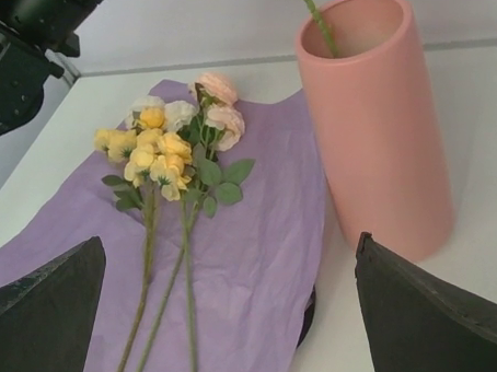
The vase should sit in the middle of the final image. Trimming is not allowed, only adding canvas: which side, right or left? -> Right.
If this photo were flipped top-to-bottom, on which side of centre would the vase be: right or left? -> Right.
